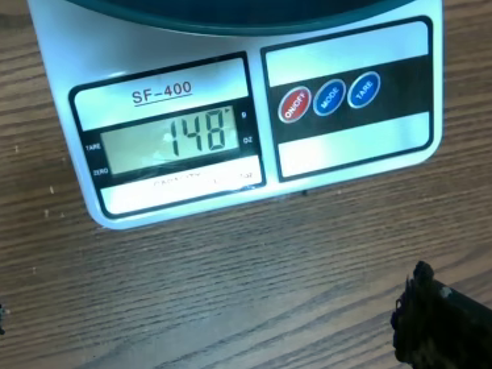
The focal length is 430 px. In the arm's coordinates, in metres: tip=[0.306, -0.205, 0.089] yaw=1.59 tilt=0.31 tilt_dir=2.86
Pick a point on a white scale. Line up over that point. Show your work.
White scale: pixel (215, 123)
Where the gripper would land: (186, 194)
Error right in the picture ≈ 0.011 m
Error up in the picture ≈ 0.030 m
Picture right, in the arm's axes = (cos(yaw), sin(yaw)) = (cos(1.59), sin(1.59)) = (-0.019, 1.000)
Picture up, in the arm's axes = (-sin(yaw), cos(yaw)) = (-1.000, -0.019)
Move = error right * picture right + error up * picture up = 0.011 * (-0.019, 1.000) + 0.030 * (-1.000, -0.019) = (-0.030, 0.010) m
Target = tip + move = (0.306, -0.205) + (-0.030, 0.010) = (0.276, -0.195) m
Distance to move = sqrt((-0.030)^2 + 0.010^2) = 0.032 m
Already lined up (within 0.02 m)? 0.032 >= 0.02, so no
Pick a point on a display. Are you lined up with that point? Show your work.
Display: pixel (192, 136)
Where the gripper would land: (186, 194)
Error right in the picture ≈ 0.002 m
Error up in the picture ≈ 0.025 m
Picture right, in the arm's axes = (cos(yaw), sin(yaw)) = (cos(1.59), sin(1.59)) = (-0.019, 1.000)
Picture up, in the arm's axes = (-sin(yaw), cos(yaw)) = (-1.000, -0.019)
Move = error right * picture right + error up * picture up = 0.002 * (-0.019, 1.000) + 0.025 * (-1.000, -0.019) = (-0.025, 0.002) m
Target = tip + move = (0.306, -0.205) + (-0.025, 0.002) = (0.281, -0.203) m
Distance to move = sqrt((-0.025)^2 + 0.002^2) = 0.025 m
Lined up (within 0.02 m)? 0.025 >= 0.02, so no
